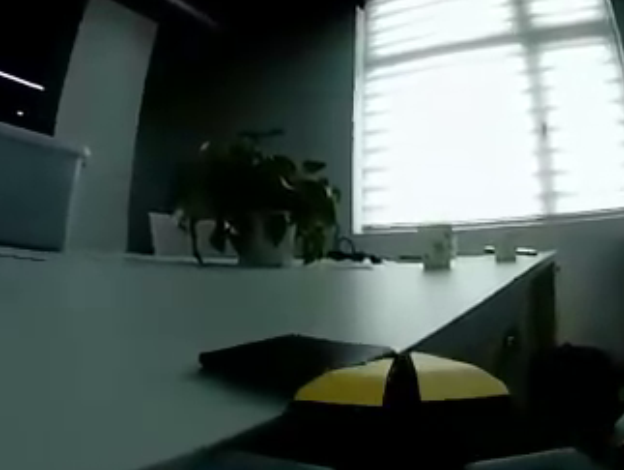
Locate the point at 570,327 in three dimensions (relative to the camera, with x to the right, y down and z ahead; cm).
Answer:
(127.8, 53.8, 175.8)

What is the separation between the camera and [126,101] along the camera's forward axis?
2.868 meters

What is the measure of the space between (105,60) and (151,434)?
3300 millimetres

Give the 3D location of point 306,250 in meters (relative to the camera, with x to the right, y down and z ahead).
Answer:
(-0.015, 0.037, 0.987)

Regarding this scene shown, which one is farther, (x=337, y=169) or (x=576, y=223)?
(x=337, y=169)

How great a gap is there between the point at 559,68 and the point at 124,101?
3.061m

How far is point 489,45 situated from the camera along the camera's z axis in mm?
2071

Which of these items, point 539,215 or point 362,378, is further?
point 539,215

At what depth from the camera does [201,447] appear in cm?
8.0

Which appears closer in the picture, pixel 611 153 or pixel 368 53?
pixel 611 153

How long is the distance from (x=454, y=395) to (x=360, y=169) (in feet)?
8.057

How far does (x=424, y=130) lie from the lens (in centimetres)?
229.9

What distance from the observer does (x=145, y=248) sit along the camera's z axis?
3.121 meters

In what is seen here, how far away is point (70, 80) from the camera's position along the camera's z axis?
2440 mm

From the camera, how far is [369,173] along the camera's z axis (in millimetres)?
2486

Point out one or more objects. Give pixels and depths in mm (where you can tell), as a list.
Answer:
- clamp [294,358]: 136 mm
- desktop [4,356]

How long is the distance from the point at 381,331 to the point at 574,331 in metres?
2.056

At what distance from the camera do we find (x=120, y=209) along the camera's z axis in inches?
114.41
